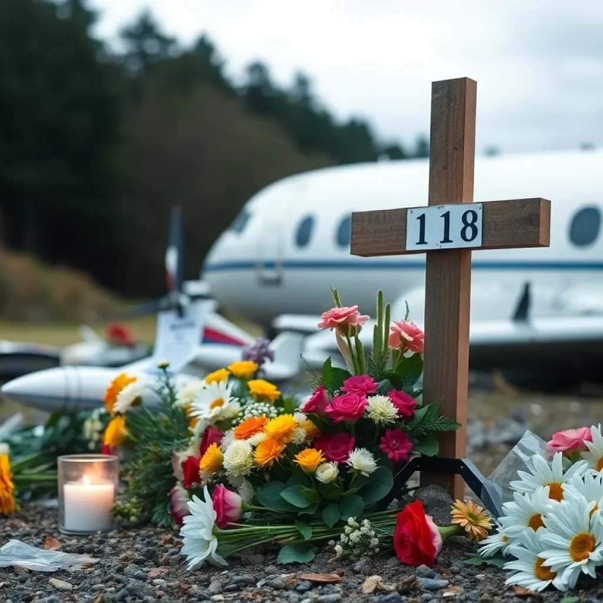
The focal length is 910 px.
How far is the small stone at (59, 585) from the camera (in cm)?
273.2
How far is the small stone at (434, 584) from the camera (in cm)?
249.4
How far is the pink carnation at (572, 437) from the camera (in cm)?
292.4
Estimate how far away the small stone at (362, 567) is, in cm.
269.7
